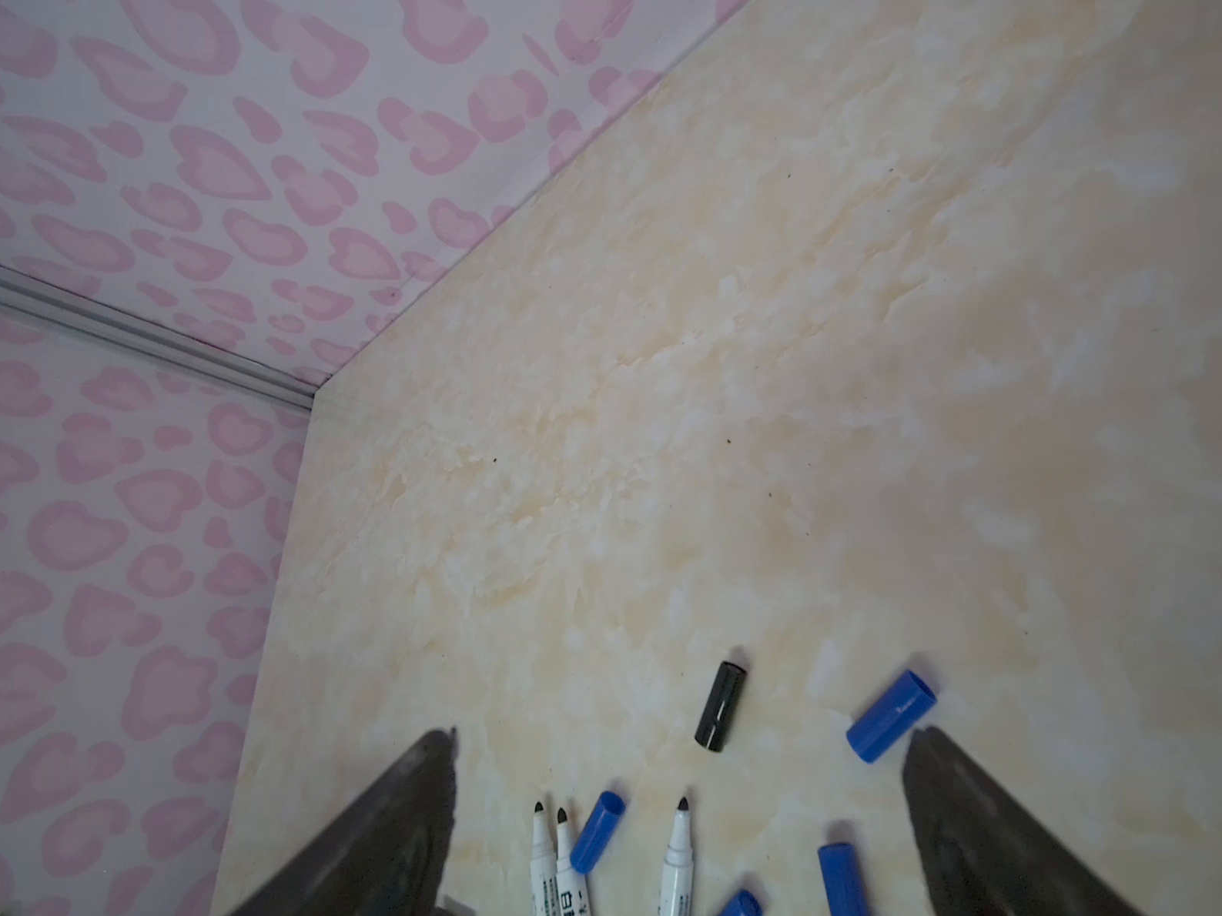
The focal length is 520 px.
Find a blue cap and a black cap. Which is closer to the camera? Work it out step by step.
Blue cap: pixel (900, 707), depth ≈ 18.9 cm
Black cap: pixel (715, 720), depth ≈ 23.2 cm
Comparison: 18.9 < 23.2
Answer: blue cap
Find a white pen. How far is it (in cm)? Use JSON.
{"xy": [540, 867], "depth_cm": 26.7}
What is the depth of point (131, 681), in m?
0.565
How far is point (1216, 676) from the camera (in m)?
0.153
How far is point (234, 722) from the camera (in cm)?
62.2
